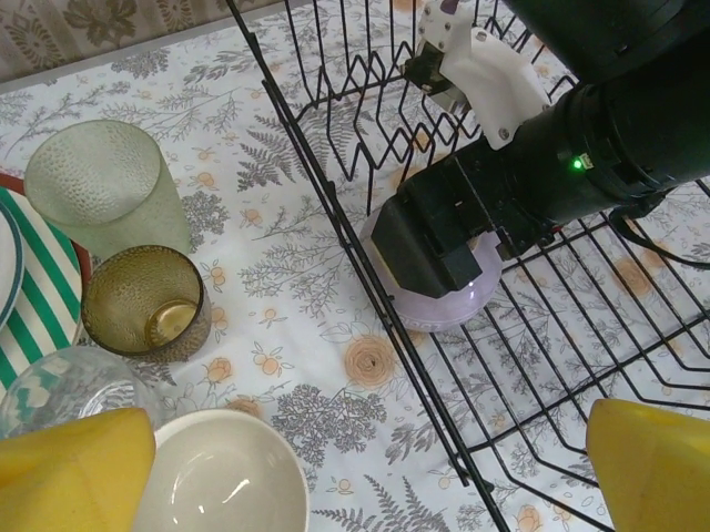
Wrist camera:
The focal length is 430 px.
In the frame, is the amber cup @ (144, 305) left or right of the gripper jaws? left
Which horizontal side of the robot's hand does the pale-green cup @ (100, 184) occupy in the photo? left
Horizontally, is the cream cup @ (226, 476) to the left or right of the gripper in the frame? left
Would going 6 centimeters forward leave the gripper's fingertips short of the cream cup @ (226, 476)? yep
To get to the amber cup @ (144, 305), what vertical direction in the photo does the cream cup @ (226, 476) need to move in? up
